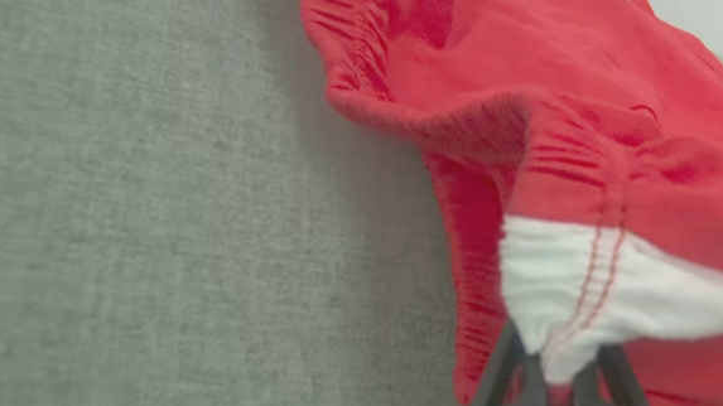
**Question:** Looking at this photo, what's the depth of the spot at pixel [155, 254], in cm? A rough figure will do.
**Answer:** 13 centimeters

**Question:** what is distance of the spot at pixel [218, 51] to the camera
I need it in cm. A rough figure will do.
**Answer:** 18 centimeters

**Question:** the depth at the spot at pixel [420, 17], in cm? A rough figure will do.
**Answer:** 18 centimeters

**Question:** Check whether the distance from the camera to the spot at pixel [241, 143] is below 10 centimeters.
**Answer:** no

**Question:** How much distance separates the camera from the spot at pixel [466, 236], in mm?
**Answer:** 144 millimeters

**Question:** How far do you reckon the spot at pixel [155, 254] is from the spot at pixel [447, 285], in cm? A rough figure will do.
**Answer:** 6 centimeters

